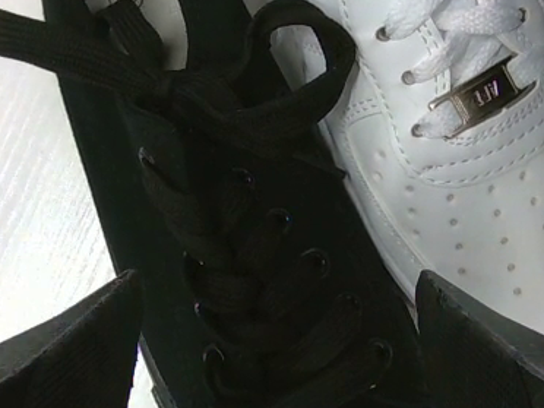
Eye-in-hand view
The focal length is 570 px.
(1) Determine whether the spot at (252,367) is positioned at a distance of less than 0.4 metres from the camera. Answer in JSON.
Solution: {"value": true}
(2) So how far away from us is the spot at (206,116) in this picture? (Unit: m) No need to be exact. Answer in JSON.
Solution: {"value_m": 0.15}
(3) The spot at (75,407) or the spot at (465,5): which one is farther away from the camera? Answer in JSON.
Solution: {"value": "spot at (465,5)"}
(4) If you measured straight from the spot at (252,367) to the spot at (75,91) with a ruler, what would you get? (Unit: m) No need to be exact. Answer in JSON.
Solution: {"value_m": 0.10}
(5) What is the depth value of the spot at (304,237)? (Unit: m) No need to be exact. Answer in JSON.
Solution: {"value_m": 0.17}
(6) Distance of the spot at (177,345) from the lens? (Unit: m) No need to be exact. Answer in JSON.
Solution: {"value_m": 0.18}
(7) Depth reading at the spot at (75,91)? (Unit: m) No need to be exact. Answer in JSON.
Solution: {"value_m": 0.18}
